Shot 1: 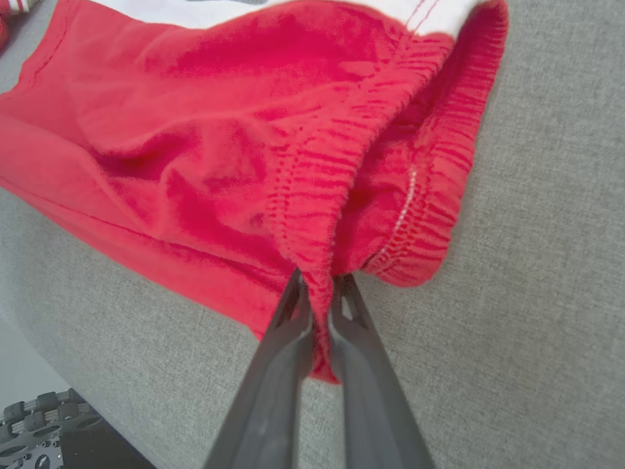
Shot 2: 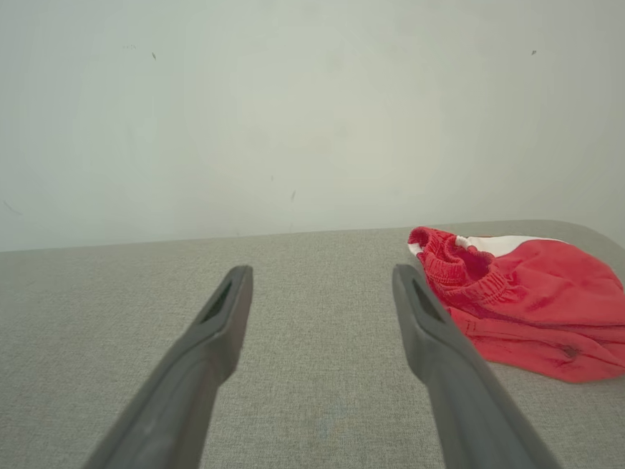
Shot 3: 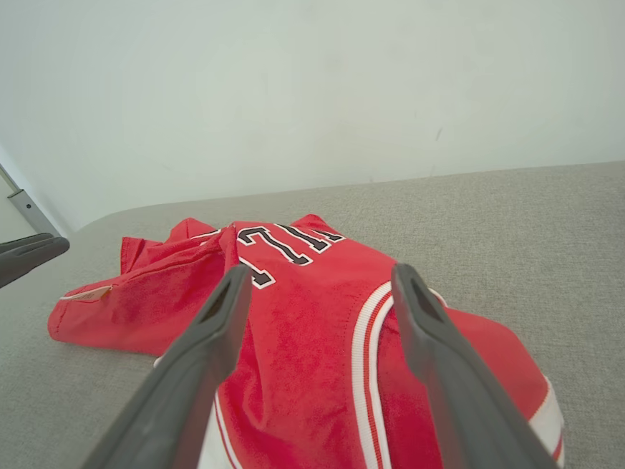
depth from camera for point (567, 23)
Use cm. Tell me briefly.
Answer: About 39.2 cm.
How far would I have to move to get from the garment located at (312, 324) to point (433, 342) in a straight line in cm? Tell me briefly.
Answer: I get 11.2 cm.
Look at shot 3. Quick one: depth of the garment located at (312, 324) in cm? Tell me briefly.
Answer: Its depth is about 18.4 cm.
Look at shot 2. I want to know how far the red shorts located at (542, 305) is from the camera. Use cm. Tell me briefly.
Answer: Its depth is about 24.7 cm.
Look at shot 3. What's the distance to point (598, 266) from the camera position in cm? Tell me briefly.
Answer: Looks like 22.0 cm.
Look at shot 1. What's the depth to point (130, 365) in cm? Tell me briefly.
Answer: The camera is 17.4 cm from point (130, 365).
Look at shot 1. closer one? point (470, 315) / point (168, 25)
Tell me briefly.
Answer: Point (470, 315) is nearer.
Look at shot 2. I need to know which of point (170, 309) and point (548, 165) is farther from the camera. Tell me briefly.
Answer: Point (548, 165).
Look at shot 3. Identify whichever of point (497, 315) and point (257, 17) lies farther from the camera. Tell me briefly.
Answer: Point (257, 17).
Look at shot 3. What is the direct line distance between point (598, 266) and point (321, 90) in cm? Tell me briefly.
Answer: Looks like 44.6 cm.
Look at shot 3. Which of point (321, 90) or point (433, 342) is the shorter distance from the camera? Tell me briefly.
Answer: Point (433, 342) is the nearer one.
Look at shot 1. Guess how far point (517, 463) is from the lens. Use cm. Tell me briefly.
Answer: 9.4 cm, roughly.
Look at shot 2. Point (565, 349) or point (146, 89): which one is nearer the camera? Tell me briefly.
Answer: Point (565, 349) is nearer the lens.
